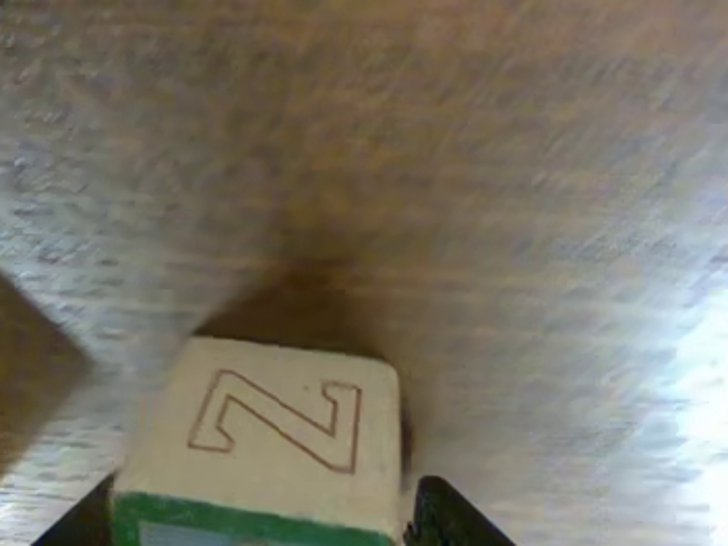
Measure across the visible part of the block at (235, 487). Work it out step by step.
Real size ≈ 3.0 cm
Edges: (114, 487), (398, 487)
Size in the image = 398 − 114 = 284 px
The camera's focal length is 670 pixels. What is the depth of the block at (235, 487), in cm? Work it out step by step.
Distance = focal length × real size / size in the image = 670 × 3.0 / 284 = 7.1 cm
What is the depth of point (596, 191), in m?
0.079
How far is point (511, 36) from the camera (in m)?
0.073
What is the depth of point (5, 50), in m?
0.082
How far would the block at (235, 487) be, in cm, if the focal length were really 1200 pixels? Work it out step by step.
Distance = focal length × real size / size in the image = 1200 × 3.0 / 284 = 12.7 cm
